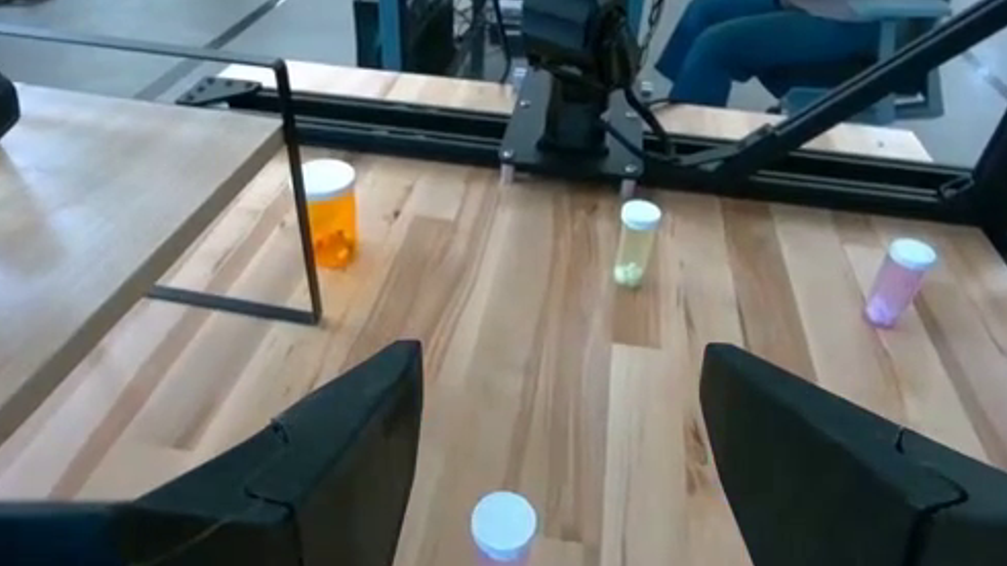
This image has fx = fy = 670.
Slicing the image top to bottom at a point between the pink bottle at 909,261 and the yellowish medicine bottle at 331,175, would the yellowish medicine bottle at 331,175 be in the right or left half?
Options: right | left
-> left
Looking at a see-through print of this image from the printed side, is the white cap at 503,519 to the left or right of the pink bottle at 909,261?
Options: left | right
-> left
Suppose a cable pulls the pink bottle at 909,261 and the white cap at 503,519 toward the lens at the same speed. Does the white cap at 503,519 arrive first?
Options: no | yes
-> yes
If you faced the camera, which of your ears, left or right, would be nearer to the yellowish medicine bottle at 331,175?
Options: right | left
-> right
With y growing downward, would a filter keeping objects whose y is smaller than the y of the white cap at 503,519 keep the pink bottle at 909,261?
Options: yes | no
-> yes
